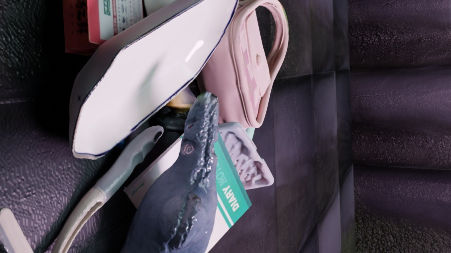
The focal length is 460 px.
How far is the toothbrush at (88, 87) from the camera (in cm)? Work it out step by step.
Opposite edges: (104, 42), (96, 158)
True size across the line of sight ≈ 12.7 cm
Size in the image = √((104 - 96)² + (158 - 42)²) = 116 px
Depth = focal length × true size / size in the image = 460 × 12.7 / 116 = 50.4 cm
